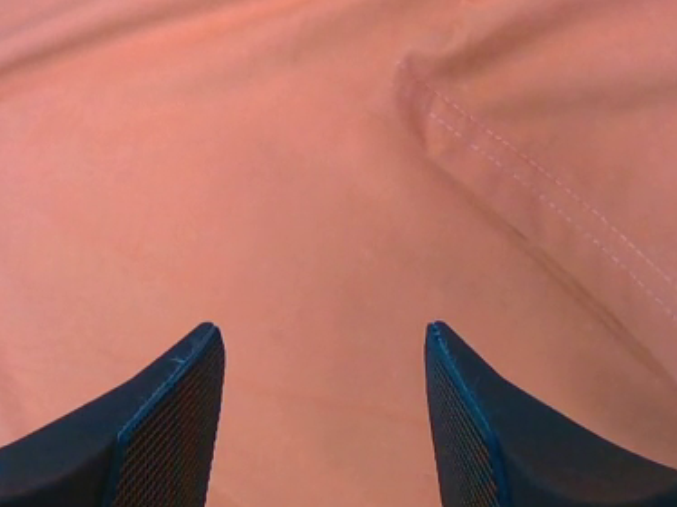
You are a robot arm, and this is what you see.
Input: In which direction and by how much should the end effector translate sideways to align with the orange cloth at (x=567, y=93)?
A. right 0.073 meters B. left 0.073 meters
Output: A
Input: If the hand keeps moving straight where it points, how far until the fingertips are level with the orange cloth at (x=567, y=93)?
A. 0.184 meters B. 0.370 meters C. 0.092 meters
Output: C
